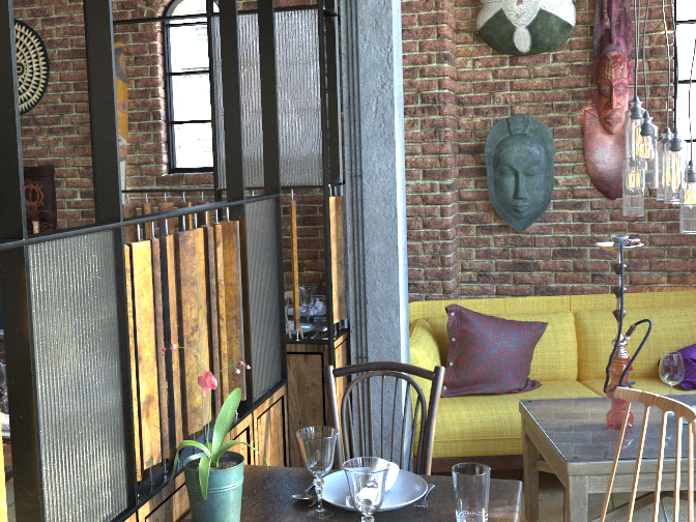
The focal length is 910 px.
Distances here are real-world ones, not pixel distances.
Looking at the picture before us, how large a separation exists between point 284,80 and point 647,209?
93.1 inches

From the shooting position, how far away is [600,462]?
3067 millimetres

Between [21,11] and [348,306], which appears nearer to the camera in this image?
[348,306]

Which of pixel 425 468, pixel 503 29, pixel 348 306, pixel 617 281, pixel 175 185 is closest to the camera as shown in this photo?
pixel 425 468

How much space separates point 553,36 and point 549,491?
2.29 m

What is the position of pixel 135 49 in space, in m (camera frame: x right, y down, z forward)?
(-1.28, -1.27, 5.40)

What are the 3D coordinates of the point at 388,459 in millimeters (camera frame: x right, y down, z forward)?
(168, 807, 3752)

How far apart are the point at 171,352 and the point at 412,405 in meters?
2.05

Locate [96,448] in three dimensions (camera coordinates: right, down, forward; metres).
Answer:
(-0.49, 0.37, 1.78)

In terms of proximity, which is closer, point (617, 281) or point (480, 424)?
point (617, 281)

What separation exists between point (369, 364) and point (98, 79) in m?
1.30

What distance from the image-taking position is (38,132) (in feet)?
18.4

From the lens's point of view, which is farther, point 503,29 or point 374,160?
point 503,29

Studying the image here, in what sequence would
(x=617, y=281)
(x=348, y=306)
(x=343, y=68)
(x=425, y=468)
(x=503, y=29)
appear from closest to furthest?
(x=425, y=468) < (x=617, y=281) < (x=343, y=68) < (x=348, y=306) < (x=503, y=29)

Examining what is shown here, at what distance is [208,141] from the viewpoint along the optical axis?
18.0 feet

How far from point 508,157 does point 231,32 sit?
2.65 m

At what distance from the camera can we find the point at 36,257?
1573 millimetres

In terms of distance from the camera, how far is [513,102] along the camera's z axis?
493 centimetres

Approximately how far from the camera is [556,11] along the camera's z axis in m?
4.71

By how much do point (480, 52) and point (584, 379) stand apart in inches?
71.5

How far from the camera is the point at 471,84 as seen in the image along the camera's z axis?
4972 millimetres

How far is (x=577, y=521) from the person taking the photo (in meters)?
3.10

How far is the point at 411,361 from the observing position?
3990 mm
